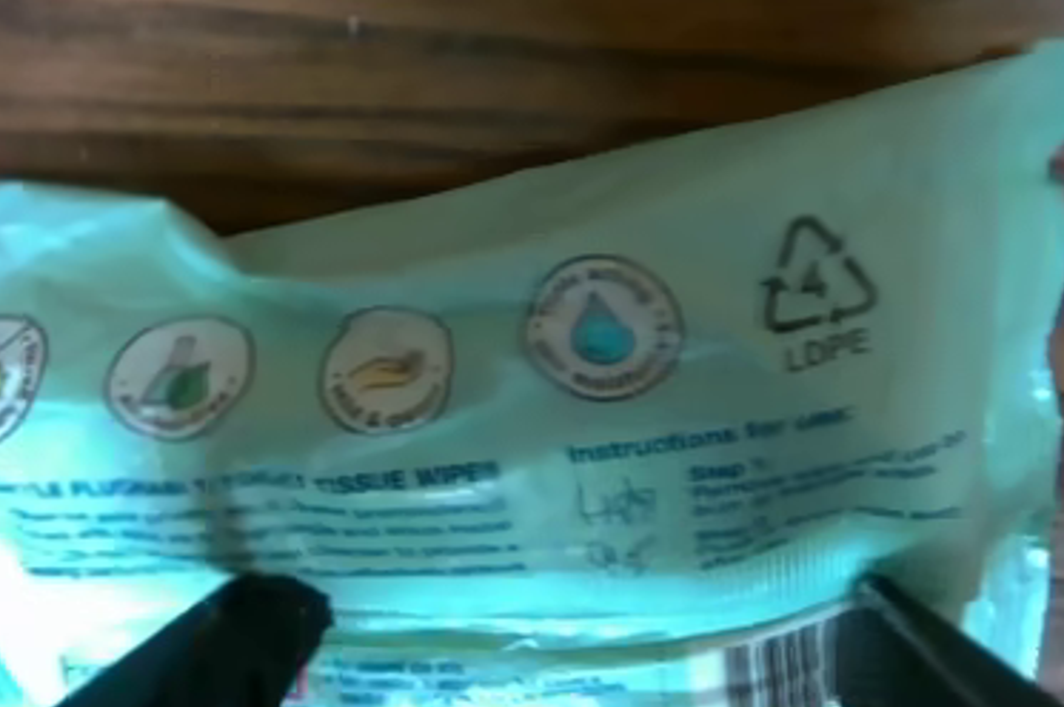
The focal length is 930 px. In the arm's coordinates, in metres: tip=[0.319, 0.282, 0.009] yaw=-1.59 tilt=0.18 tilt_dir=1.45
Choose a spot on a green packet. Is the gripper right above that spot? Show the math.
Green packet: pixel (574, 403)
Spot straight below the gripper: (560, 628)
Offset right in the picture ~ 0.001 m
Offset up in the picture ~ 0.027 m
Picture right, in the arm's axes = (cos(yaw), sin(yaw)) = (cos(-1.59), sin(-1.59)) = (-0.019, -1.000)
Picture up, in the arm's axes = (-sin(yaw), cos(yaw)) = (1.000, -0.019)
Move = offset right * picture right + offset up * picture up = 0.001 * (-0.019, -1.000) + 0.027 * (1.000, -0.019) = (0.027, -0.002) m
Target = tip + move = (0.319, 0.282) + (0.027, -0.002) = (0.346, 0.280) m
Length of the move = sqrt(0.027**2 + (-0.002)**2) = 0.027 m
Lined up (within 0.02 m)? 0.027 >= 0.02, so no
